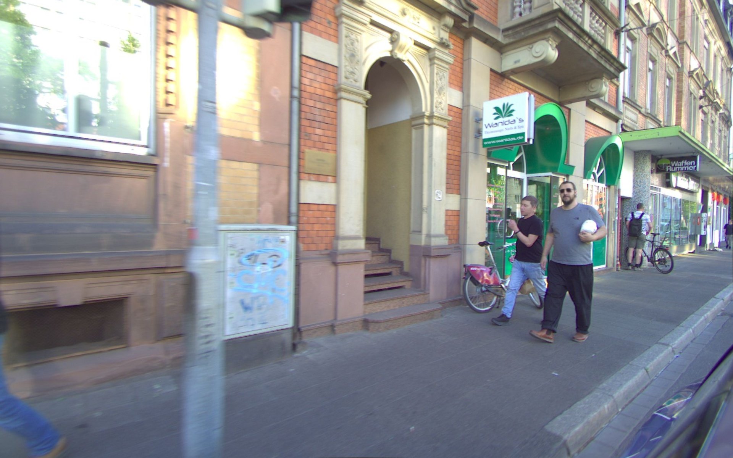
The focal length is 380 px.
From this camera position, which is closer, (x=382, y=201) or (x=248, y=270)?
(x=248, y=270)

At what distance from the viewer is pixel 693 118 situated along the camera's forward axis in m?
17.2

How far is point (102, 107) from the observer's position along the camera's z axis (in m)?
3.31

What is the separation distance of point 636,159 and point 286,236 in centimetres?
1307

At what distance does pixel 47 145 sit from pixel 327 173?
2550mm

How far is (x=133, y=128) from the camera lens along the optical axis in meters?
3.46

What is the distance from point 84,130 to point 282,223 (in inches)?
74.8

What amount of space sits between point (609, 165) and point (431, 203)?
304 inches

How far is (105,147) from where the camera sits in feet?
10.9

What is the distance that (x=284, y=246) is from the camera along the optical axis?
145 inches

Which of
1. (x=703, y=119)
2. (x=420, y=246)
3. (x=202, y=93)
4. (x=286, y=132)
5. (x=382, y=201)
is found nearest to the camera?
(x=202, y=93)

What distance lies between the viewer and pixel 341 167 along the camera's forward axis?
179 inches

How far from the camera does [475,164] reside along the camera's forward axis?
243 inches

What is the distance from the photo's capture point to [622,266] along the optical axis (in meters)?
11.1

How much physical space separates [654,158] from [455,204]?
10.9 metres

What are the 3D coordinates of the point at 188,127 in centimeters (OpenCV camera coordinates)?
(-159, -86, 348)

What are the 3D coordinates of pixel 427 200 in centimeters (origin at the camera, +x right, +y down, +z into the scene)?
(98, -34, 569)

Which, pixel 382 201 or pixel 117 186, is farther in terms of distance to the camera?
pixel 382 201

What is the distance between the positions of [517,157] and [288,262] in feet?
21.5

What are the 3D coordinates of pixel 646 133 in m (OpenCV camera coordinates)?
(7.94, -2.44, 10.57)

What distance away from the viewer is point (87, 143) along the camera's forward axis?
3251 millimetres

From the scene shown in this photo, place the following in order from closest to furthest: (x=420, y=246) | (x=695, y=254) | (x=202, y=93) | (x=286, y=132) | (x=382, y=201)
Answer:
(x=202, y=93), (x=286, y=132), (x=420, y=246), (x=382, y=201), (x=695, y=254)

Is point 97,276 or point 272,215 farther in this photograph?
point 272,215
